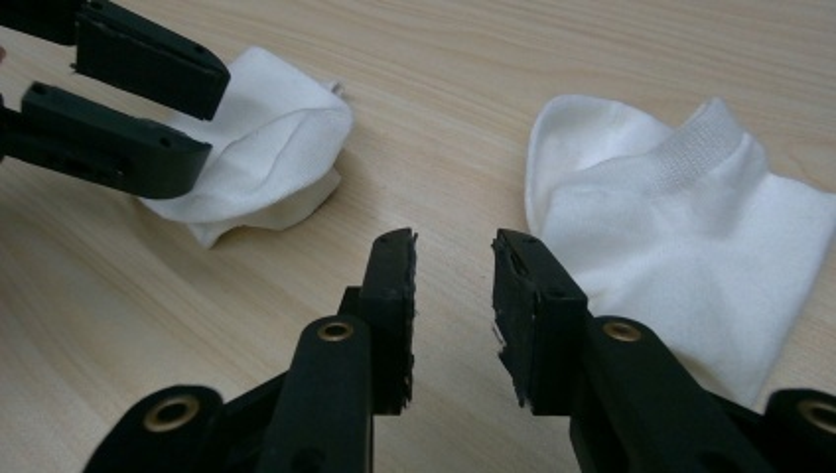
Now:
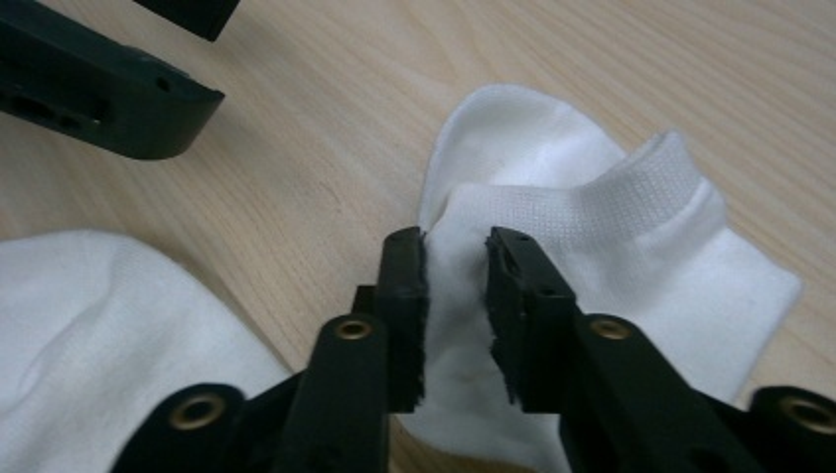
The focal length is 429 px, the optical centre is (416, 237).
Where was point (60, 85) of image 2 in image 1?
moved
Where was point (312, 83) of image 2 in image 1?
[165, 22]
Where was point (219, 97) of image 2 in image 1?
moved
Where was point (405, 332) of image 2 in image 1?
on the gripper
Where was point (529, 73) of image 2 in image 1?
out of view
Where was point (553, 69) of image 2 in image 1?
out of view
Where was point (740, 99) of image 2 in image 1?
out of view
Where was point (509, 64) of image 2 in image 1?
out of view
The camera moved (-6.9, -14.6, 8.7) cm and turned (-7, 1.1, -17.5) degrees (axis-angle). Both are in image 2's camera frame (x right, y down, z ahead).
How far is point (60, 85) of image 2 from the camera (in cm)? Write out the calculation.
Same point in image 1: it moved, so can't triangulate
Depth by eye ≈ 7.8 cm
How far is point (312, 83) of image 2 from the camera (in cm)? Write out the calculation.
Same point in image 1: (165, 22)
Lens distortion: small
With the camera's turn undone = (165, 22) rotated by (7, -1.1, 17.5) degrees = (224, -126)
Parallax in y = -126 - 83 = -209 px
Pixels from centre = -126 - 237 = -363 px
Depth = (focal length * move down - pixels from centre * move ahead) / parallax = (429 * (-14.6) - (-363) * 8.7) / (-209) = (-6263.4 - (-3158.1)) / (-209) = -3105.3 / (-209) = 14.9 cm
